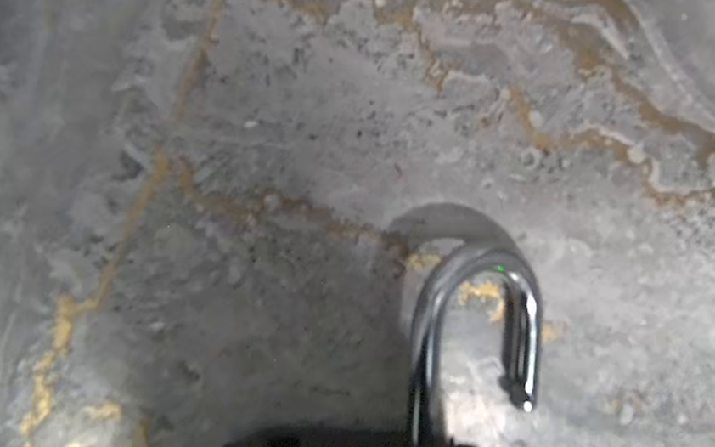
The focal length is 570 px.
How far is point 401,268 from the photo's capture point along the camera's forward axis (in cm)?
10.0

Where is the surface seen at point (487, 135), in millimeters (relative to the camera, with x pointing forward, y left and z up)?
(97, -22, 15)

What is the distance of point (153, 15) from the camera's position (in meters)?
0.09

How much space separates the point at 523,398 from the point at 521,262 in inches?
0.94

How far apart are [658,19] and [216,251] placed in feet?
0.28

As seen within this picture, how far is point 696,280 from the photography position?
10.8 cm

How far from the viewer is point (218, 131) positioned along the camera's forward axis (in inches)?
3.56

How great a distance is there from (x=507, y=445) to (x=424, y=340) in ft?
0.09

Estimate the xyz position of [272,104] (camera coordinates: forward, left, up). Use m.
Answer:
(0.091, 0.014, 0.018)

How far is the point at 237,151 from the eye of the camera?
92 millimetres

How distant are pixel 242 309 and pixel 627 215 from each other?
7.0cm

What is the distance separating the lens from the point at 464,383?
0.346 ft

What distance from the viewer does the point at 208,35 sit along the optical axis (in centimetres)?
8.7

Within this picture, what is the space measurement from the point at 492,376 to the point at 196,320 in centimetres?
5.3

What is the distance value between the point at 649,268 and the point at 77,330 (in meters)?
0.10

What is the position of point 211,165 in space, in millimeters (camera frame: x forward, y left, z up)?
(91, 24, 9)

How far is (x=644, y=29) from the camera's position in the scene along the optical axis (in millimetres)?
97

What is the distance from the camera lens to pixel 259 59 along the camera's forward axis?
0.09 m
